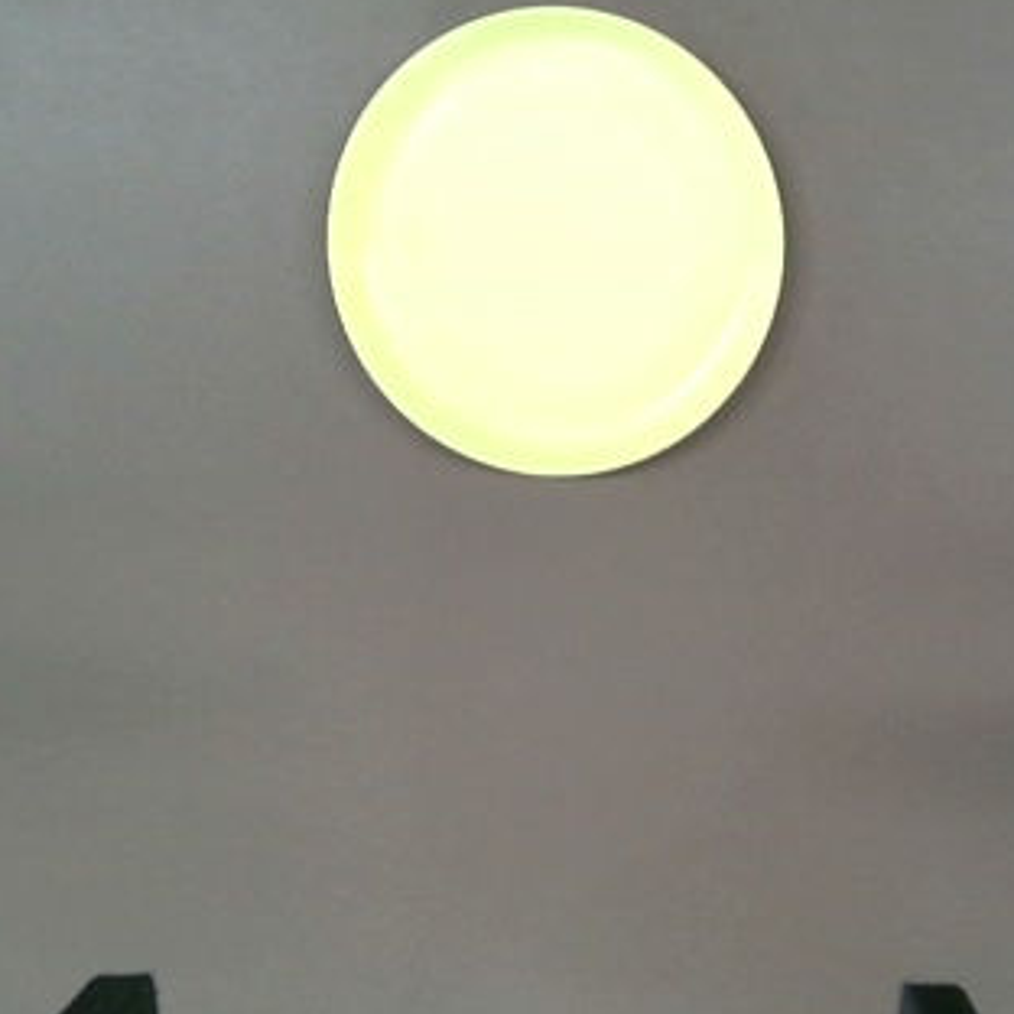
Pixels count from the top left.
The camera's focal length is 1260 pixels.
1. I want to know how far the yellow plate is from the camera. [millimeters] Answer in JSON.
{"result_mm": 518}
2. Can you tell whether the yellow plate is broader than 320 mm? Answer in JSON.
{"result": false}
